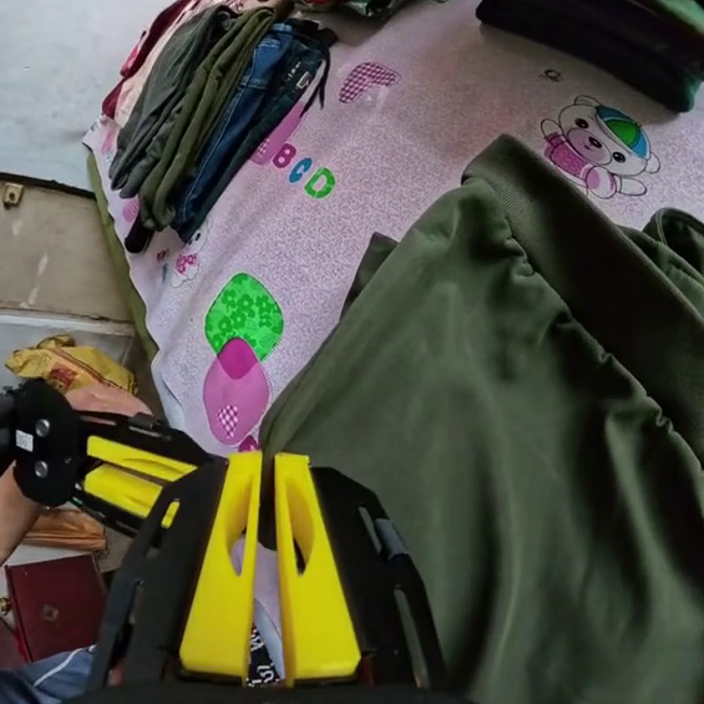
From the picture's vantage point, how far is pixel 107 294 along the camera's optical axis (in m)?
2.12

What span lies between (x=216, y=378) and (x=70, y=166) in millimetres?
1848

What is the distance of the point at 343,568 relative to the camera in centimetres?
6.8

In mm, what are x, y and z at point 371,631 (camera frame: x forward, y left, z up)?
(54, -7, -53)

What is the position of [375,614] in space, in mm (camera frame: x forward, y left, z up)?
(58, -8, -52)

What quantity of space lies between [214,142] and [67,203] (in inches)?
69.51

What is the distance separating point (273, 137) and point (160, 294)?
0.38 m

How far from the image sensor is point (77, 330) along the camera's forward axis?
2.06 meters

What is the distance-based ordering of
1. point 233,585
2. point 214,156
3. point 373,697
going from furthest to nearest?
point 214,156 > point 233,585 > point 373,697

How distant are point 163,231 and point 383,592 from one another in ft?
2.65

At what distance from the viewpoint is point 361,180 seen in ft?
1.40

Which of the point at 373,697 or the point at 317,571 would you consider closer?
the point at 373,697

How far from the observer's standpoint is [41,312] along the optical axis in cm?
177.9

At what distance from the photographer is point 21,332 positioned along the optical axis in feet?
5.55

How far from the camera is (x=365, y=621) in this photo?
0.06m

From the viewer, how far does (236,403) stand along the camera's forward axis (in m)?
0.47

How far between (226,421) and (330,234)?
0.959 ft

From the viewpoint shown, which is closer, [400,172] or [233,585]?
[233,585]

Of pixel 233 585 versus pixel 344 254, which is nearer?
pixel 233 585

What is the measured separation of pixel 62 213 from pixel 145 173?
1708mm

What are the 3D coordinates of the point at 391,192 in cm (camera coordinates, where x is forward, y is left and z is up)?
(40.7, -5.3, 18.8)

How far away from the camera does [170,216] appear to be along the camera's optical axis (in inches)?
20.88

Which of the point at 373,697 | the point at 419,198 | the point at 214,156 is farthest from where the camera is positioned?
the point at 214,156
